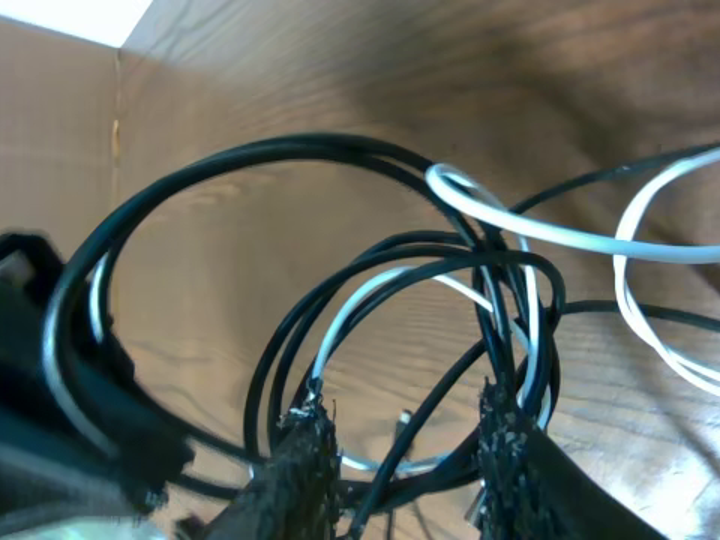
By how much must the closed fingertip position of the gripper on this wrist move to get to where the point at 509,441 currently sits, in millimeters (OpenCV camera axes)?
(17, -8, -20)

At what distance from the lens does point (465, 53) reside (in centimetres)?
27.9

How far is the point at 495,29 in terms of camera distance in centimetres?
26.2

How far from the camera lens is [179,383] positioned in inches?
25.86

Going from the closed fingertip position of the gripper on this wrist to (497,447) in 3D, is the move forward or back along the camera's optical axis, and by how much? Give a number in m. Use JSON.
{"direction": "back", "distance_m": 0.018}

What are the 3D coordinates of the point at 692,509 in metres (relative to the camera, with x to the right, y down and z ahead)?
(0.134, 0.097, 0.186)

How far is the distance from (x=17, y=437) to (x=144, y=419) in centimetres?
2.7

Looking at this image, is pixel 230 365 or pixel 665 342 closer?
pixel 665 342

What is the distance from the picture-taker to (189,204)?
0.629 m

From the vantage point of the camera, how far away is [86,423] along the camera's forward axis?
0.396ft

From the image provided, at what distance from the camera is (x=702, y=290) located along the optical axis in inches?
7.24

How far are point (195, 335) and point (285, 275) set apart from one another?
0.753ft

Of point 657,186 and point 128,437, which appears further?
point 657,186

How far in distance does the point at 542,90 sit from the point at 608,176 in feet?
0.193

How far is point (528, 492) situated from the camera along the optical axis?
63mm

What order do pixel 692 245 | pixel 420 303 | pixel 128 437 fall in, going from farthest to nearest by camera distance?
pixel 420 303
pixel 692 245
pixel 128 437

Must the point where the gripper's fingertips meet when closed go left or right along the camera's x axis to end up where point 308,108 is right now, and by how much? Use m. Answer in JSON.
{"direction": "left", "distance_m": 0.049}

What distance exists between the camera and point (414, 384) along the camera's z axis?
311mm

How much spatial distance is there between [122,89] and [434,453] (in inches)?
34.64

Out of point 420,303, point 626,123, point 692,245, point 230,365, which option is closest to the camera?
point 692,245

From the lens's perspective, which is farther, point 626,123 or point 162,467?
point 626,123

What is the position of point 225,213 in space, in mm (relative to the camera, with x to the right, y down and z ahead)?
(-145, -61, 542)

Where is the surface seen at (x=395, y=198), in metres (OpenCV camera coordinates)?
(0.024, -0.048, 0.326)

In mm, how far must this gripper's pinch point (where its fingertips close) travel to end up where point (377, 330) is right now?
246

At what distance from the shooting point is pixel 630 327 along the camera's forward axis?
20.5 centimetres

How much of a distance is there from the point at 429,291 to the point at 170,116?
54.5cm

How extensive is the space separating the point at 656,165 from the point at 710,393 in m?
0.095
